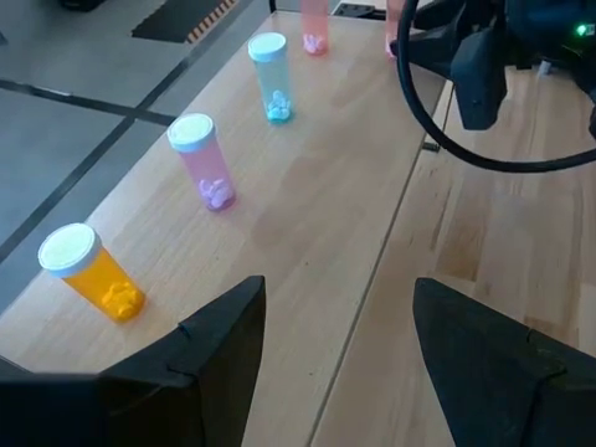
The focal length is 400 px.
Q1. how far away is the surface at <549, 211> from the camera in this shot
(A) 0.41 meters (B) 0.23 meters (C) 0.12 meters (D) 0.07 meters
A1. A

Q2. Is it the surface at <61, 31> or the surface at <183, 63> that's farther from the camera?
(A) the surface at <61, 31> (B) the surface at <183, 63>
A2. A

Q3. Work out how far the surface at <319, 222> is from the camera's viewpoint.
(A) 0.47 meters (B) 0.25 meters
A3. B

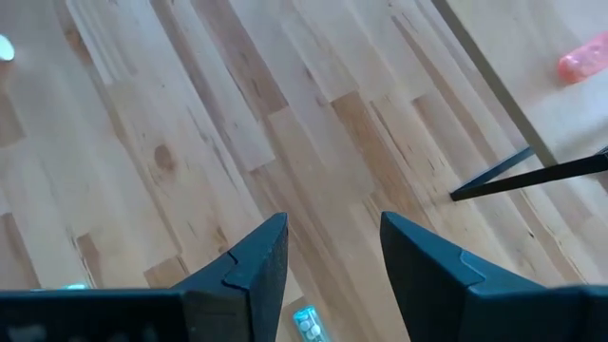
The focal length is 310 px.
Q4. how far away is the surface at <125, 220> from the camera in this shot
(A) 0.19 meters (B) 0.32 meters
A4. B

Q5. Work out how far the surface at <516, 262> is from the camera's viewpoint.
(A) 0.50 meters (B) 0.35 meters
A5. B

